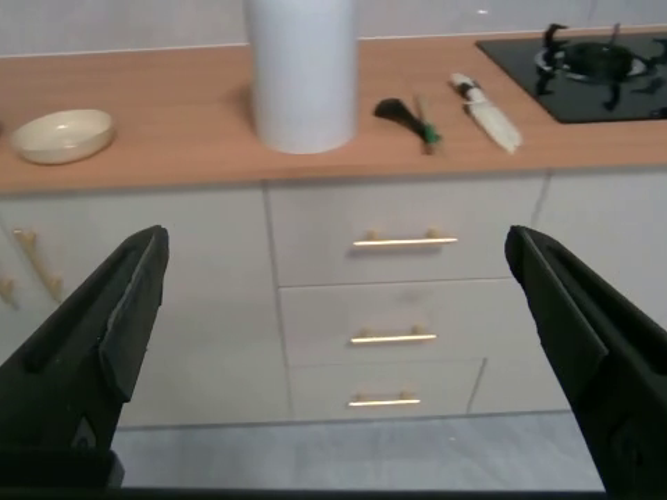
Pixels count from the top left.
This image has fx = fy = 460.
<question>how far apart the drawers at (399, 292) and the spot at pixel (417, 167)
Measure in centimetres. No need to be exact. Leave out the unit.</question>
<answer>25</answer>
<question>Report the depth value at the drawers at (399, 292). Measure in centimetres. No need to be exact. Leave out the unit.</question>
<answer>78</answer>
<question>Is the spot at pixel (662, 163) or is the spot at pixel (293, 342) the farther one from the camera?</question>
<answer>spot at pixel (293, 342)</answer>
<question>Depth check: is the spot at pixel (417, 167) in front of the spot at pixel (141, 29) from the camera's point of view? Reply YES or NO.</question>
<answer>YES</answer>
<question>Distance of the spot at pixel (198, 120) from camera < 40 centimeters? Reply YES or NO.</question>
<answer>NO</answer>
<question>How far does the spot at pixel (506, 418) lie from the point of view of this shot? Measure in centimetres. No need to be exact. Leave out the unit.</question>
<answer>114</answer>
